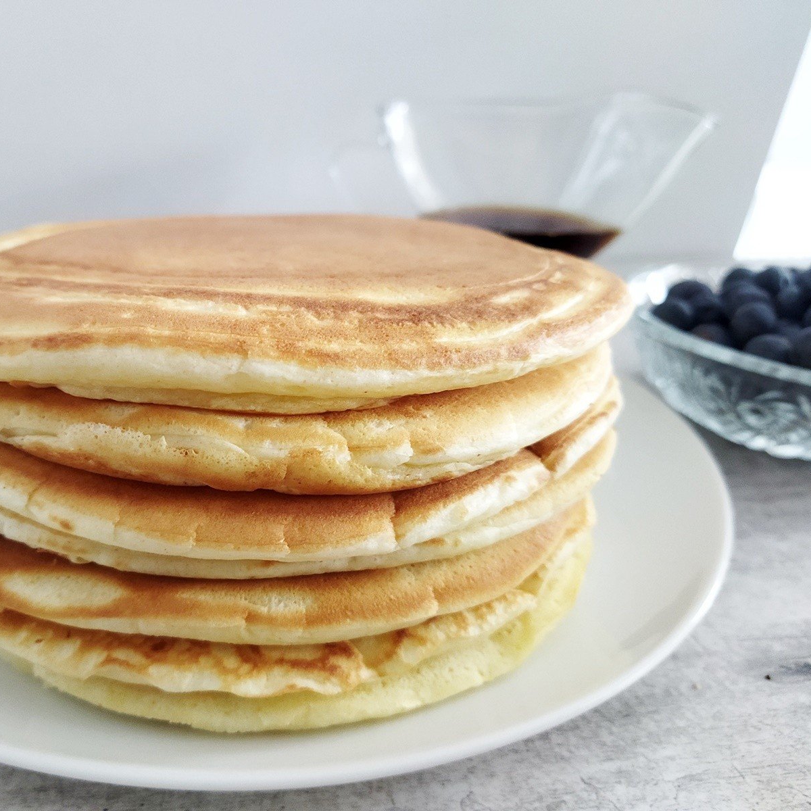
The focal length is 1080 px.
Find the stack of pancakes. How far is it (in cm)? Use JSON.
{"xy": [255, 459], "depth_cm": 21.0}
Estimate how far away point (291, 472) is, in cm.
21.1
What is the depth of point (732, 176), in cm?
51.0
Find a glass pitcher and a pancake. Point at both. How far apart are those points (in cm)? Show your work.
Glass pitcher: pixel (525, 163), depth ~ 44.4 cm
Pancake: pixel (256, 307), depth ~ 22.3 cm
Gap in the image plane ~ 13.0 cm
Depth gap = 44.4 - 22.3 = 22.1 cm
Total distance = sqrt(gap in the image plane**2 + depth gap**2) = sqrt(13.0**2 + 22.1**2) = 25.6 cm
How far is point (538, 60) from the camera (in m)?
0.461
